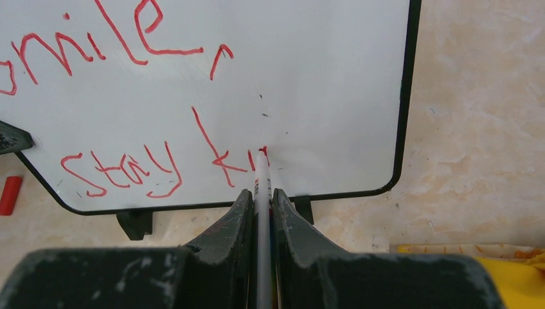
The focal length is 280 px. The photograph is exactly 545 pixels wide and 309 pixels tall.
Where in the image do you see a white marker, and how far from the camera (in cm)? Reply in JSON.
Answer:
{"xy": [261, 175], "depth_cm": 16.4}

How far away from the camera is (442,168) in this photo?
0.814 feet

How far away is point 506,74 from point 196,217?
0.329 metres

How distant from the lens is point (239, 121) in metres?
0.197

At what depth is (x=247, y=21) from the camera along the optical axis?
15.8 centimetres

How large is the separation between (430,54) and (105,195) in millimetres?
341

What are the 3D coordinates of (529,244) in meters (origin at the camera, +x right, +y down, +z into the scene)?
(0.206, 0.071, 0.221)

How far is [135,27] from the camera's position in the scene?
0.526ft

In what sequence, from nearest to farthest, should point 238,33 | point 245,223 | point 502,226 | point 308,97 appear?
1. point 245,223
2. point 238,33
3. point 308,97
4. point 502,226

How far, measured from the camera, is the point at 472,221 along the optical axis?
232 millimetres

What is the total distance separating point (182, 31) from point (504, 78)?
294mm

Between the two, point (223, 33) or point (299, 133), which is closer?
point (223, 33)

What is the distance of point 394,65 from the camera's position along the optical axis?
0.561 ft

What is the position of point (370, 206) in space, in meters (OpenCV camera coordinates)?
(0.087, 0.044, 0.247)

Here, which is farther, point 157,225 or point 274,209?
point 157,225

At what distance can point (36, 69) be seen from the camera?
0.176m

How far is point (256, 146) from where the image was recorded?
0.209m

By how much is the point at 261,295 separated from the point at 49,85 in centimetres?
19.6
